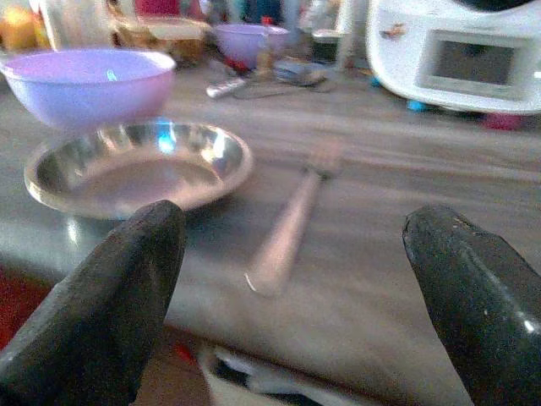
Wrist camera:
The silver metal fork is how far from the camera (m)? Return JSON.
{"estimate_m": 0.207}
How far away from the viewer does the shallow steel dish at pixel (139, 173) sit (m)? Return JSON.
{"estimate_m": 0.233}
Depth estimate for the spot at (484, 192), please. Answer in m. Return JSON.
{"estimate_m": 0.248}
